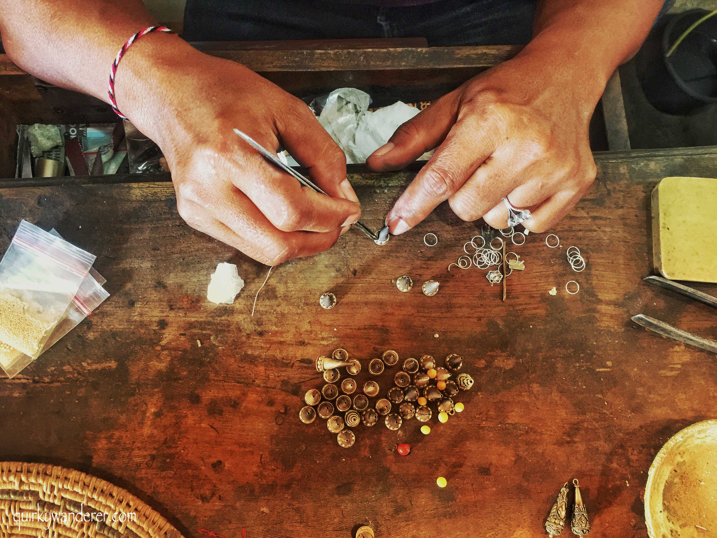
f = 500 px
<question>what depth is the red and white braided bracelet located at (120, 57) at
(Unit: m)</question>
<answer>0.316m</answer>
